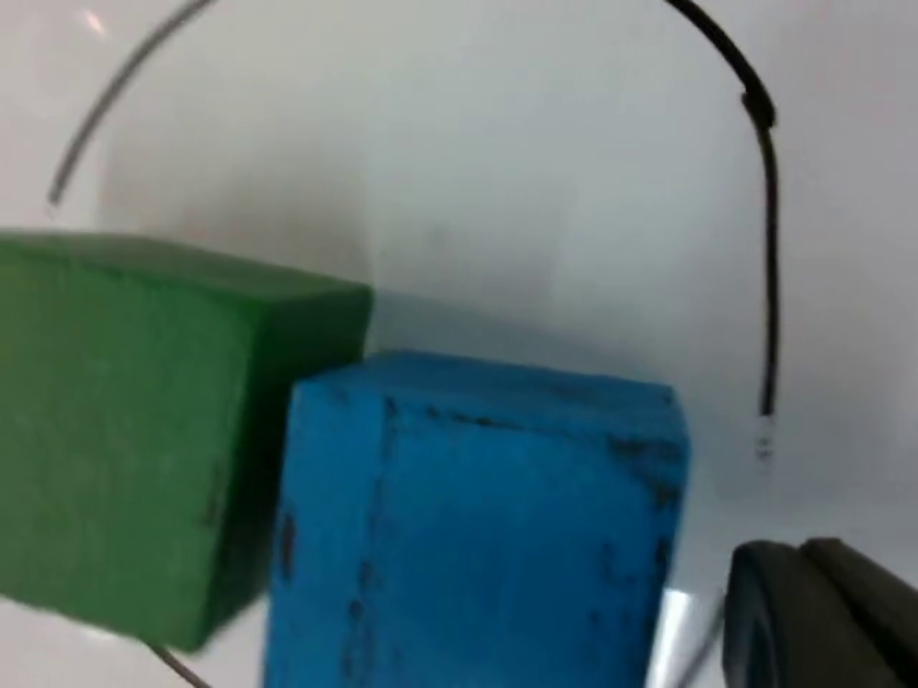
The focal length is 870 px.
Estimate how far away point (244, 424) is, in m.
0.112
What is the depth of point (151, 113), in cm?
16.3
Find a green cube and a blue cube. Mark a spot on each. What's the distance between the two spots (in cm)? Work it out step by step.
Green cube: at (154, 357), depth ≈ 11.3 cm
Blue cube: at (479, 516), depth ≈ 10.5 cm
Offset in the image plane ≈ 4.6 cm
Depth offset = 11.3 - 10.5 = 0.8 cm
Distance = sqrt(offset in the image plane^2 + depth offset^2) = sqrt(4.6^2 + 0.8^2) = 4.7 cm
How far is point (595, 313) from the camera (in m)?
0.148
